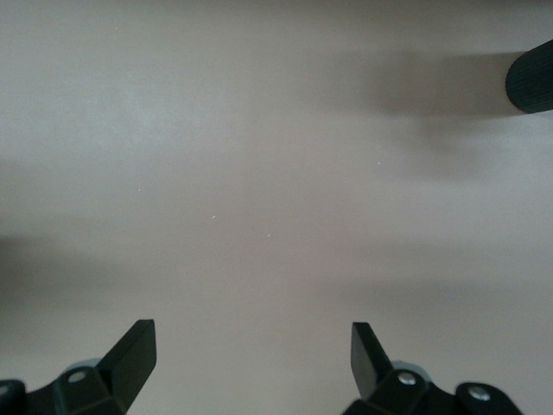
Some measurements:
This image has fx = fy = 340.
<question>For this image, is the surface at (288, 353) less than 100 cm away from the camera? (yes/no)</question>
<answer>Yes</answer>
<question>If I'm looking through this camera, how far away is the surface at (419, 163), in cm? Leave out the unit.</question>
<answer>53.7</answer>
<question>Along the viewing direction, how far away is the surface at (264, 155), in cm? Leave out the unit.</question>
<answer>54.0</answer>
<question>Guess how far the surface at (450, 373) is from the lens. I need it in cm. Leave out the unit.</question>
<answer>58.5</answer>
